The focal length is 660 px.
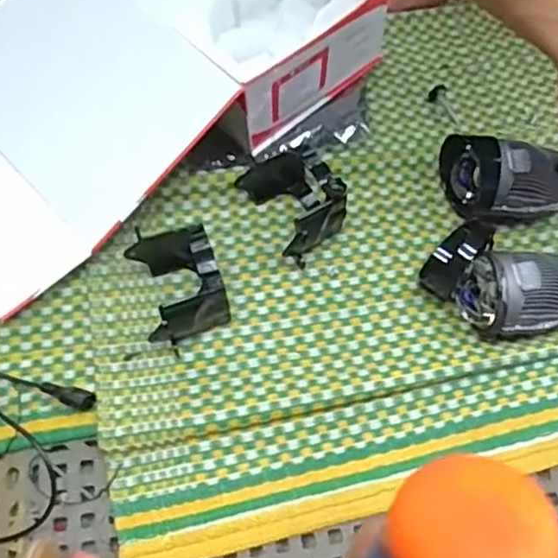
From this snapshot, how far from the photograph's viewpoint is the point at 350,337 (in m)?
0.620

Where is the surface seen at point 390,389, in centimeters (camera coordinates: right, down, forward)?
(10.1, 9.9, 58.3)

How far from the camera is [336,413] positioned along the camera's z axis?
58.7 cm

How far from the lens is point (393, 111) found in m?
0.754

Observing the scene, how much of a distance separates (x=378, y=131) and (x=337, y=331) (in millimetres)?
245

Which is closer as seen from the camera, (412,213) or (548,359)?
(548,359)

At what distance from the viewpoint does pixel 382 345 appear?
61.1 centimetres

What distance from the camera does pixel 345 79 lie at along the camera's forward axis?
748 mm

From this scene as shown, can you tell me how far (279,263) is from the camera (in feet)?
2.162

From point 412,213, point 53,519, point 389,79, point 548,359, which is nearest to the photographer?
point 53,519

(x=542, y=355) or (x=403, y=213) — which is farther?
(x=403, y=213)

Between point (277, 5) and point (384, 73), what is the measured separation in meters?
0.143

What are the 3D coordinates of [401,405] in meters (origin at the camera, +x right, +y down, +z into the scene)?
(0.112, 0.116, 0.591)

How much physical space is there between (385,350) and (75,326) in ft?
0.956

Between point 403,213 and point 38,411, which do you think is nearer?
point 38,411

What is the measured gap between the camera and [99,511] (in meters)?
0.556

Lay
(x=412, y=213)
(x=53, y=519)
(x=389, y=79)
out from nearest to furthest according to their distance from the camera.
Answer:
(x=53, y=519), (x=412, y=213), (x=389, y=79)

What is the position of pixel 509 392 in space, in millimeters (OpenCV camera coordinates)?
(214, 106, 597)

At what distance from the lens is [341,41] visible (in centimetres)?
69.6

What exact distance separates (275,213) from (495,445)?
31.3 centimetres

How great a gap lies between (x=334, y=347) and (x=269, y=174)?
188 millimetres

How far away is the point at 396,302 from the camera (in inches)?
25.05

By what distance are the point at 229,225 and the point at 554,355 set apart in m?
0.341
